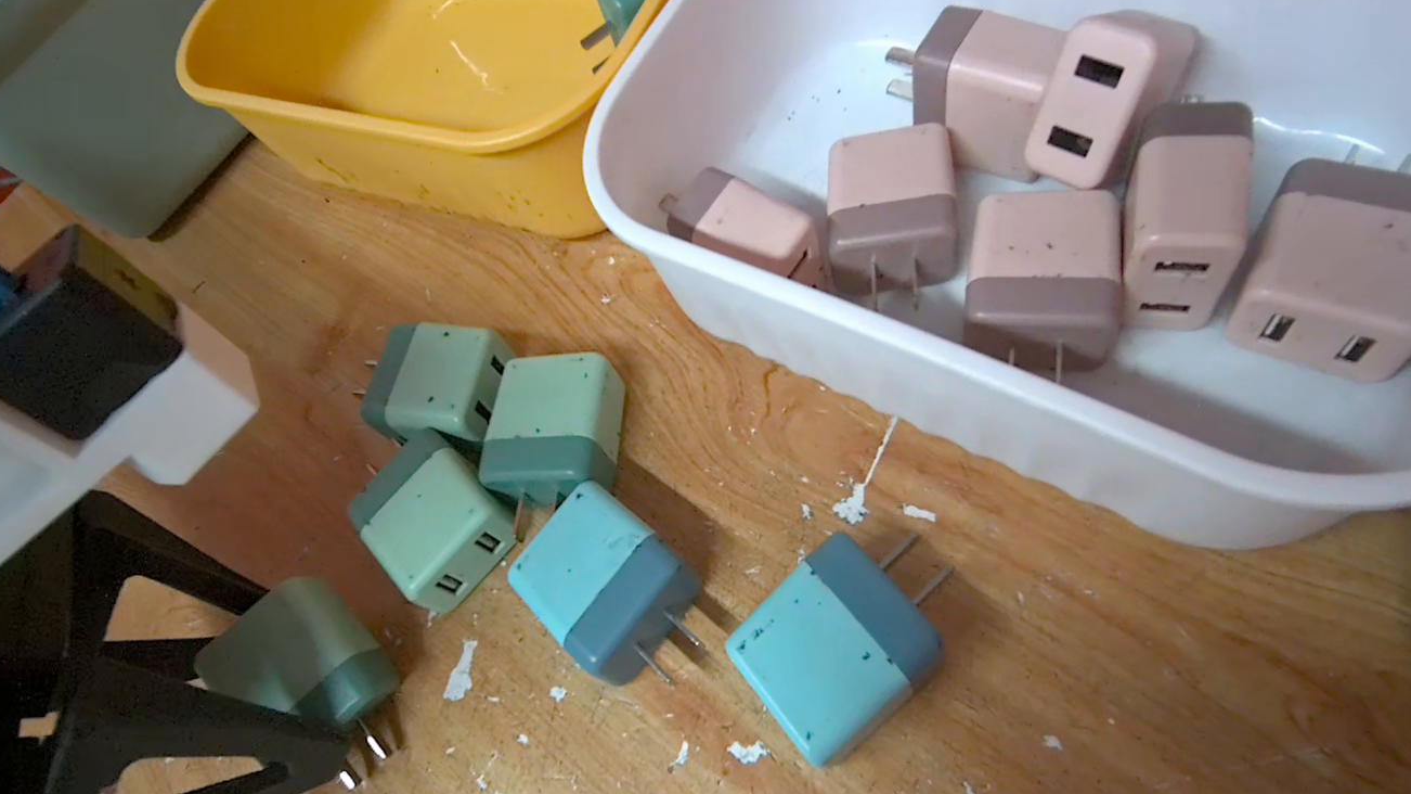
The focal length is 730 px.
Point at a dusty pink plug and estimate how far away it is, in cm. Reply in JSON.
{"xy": [726, 217], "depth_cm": 23.3}
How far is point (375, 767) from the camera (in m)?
0.243
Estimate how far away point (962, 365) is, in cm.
16.7
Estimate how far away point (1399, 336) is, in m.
0.183
